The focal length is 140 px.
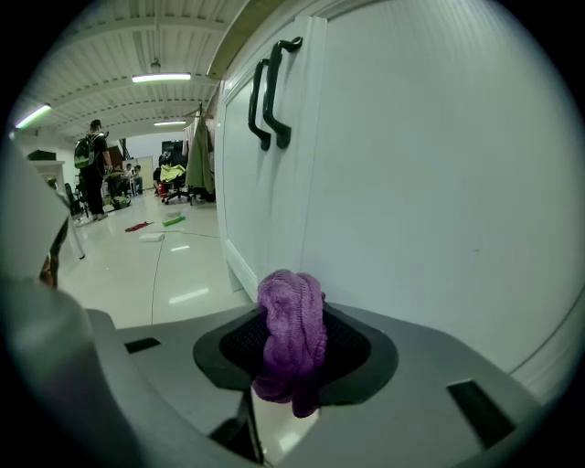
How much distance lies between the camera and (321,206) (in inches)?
3.82

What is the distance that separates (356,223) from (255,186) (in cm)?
13.8

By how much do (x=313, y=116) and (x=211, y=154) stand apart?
297.5 cm

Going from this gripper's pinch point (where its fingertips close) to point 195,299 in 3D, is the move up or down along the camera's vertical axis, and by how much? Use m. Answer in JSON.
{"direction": "down", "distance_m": 0.195}

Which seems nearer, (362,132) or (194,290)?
(362,132)

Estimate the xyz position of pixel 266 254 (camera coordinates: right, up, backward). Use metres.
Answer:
(-0.040, -0.025, -0.182)

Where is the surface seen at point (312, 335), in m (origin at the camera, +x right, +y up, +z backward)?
(0.010, -0.062, -0.075)

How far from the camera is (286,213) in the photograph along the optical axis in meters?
0.128

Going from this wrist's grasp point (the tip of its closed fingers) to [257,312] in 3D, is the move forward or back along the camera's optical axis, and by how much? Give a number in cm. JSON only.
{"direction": "back", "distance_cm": 2.0}

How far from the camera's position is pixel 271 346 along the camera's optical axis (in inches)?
3.14

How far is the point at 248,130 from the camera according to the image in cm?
16.6

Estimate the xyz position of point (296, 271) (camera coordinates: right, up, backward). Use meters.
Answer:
(0.001, -0.035, -0.135)

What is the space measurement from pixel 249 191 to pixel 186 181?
206.3 centimetres

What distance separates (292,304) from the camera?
89 millimetres

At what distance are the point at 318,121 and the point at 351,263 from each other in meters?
0.102

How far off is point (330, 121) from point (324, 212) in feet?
0.208

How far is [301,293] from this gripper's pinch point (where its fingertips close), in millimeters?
19

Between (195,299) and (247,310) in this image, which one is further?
(195,299)

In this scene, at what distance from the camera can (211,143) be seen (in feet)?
6.505

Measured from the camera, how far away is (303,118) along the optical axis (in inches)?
3.44

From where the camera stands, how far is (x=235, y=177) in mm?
231

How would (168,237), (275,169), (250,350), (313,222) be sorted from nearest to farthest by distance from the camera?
1. (250,350)
2. (313,222)
3. (275,169)
4. (168,237)

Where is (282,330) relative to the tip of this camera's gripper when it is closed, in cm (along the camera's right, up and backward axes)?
(-0.1, -0.8, 2.7)

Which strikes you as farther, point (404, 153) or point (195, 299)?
point (195, 299)

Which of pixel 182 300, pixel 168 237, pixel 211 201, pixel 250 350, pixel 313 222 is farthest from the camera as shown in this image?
pixel 211 201

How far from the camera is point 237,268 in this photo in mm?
338

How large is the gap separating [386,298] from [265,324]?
0.269 ft
